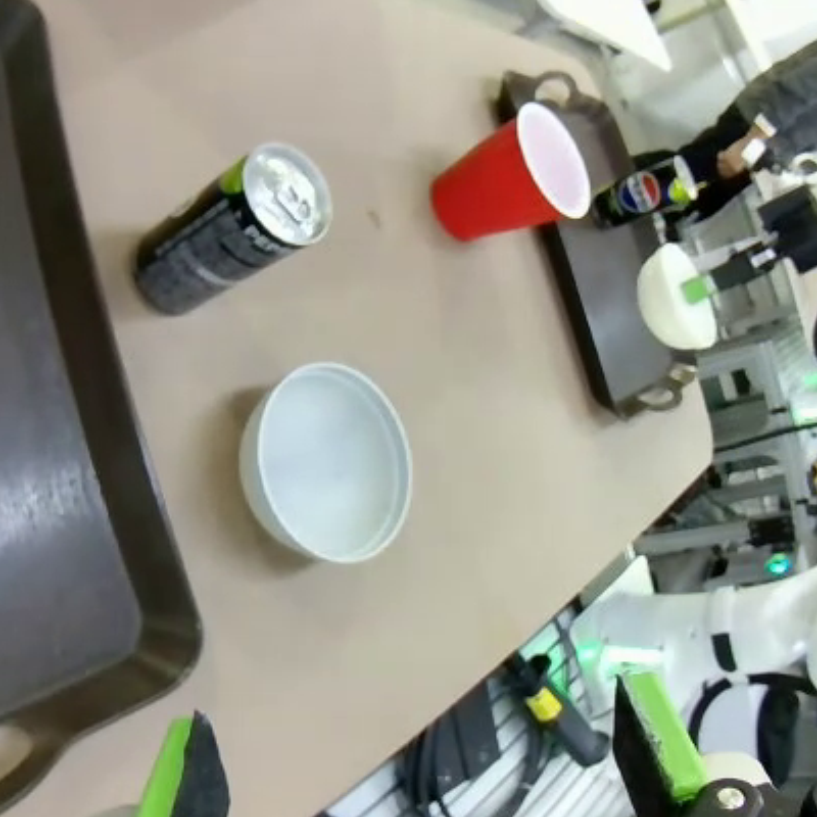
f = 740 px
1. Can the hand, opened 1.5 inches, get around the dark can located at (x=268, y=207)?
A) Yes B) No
B)
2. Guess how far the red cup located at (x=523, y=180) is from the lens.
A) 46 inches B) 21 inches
B)
